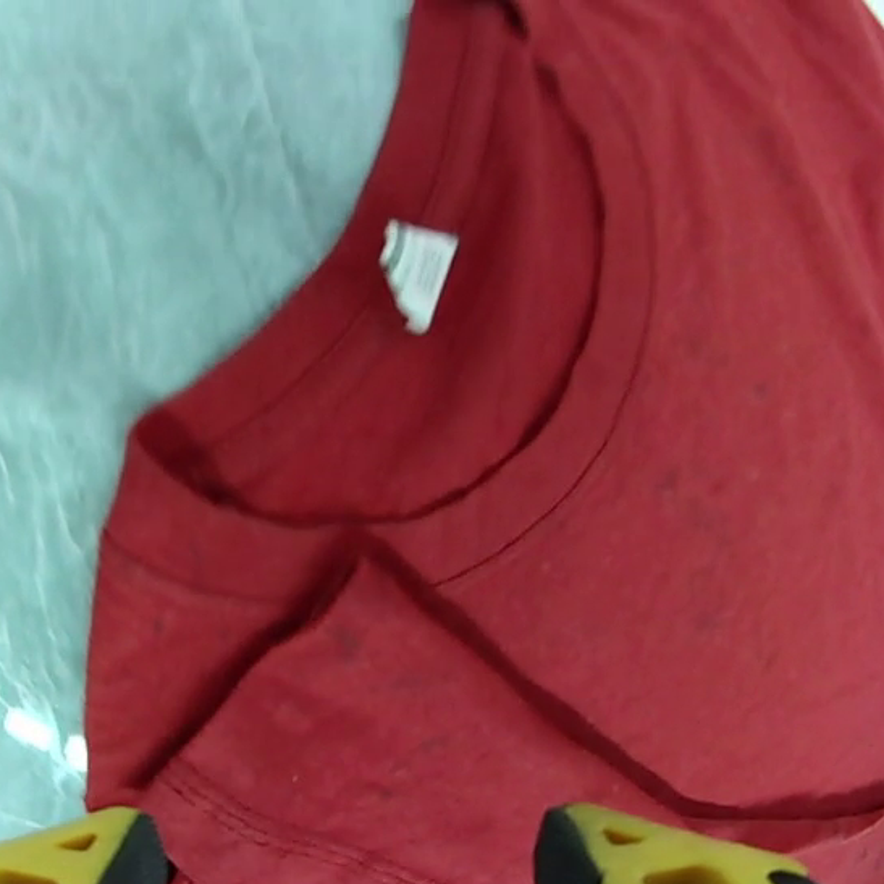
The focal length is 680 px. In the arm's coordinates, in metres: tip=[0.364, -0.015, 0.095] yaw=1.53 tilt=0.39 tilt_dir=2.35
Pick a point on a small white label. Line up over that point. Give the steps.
Small white label: pixel (417, 257)
Spot straight below the gripper: (268, 636)
Offset right in the image ≈ 0.039 m
Offset up in the image ≈ 0.096 m
Image right, in the arm's axes = (cos(yaw), sin(yaw)) = (cos(1.53), sin(1.53)) = (0.041, 0.999)
Image up, in the arm's axes = (-sin(yaw), cos(yaw)) = (-0.999, 0.041)
Move = offset right × image right + offset up × image up = 0.039 × (0.041, 0.999) + 0.096 × (-0.999, 0.041) = (-0.094, 0.043) m
Goal = tip + move = (0.364, -0.015) + (-0.094, 0.043) = (0.270, 0.028) m
Distance to move = √((-0.094)² + 0.043²) = 0.103 m
Lined up before moving (within 0.02 m)? 0.103 ≥ 0.02, so no
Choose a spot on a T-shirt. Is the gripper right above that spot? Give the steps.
T-shirt: pixel (650, 537)
Spot straight below the gripper: (268, 636)
Offset right in the image ≈ 0.120 m
Offset up in the image ≈ 0.018 m
Image right, in the arm's axes = (cos(yaw), sin(yaw)) = (cos(1.53), sin(1.53)) = (0.041, 0.999)
Image up, in the arm's axes = (-sin(yaw), cos(yaw)) = (-0.999, 0.041)
Move = offset right × image right + offset up × image up = 0.120 × (0.041, 0.999) + 0.018 × (-0.999, 0.041) = (-0.013, 0.121) m
Goal = tip + move = (0.364, -0.015) + (-0.013, 0.121) = (0.351, 0.106) m
Distance to move = √((-0.013)² + 0.121²) = 0.122 m
Lined up (within 0.02 m)? 0.122 ≥ 0.02, so no
